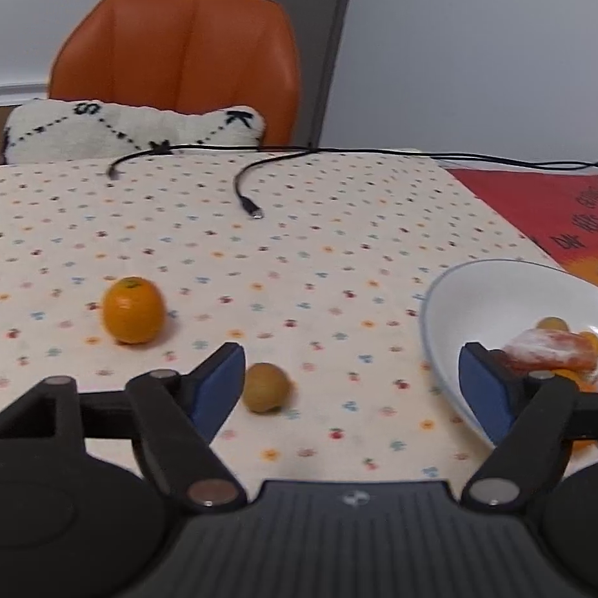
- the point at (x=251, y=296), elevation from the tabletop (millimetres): 0
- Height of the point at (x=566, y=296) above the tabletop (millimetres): 29
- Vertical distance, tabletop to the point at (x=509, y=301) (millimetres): 21
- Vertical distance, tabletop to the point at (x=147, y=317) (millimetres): 22
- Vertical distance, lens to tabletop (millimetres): 203
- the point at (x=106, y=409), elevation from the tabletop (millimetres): 119
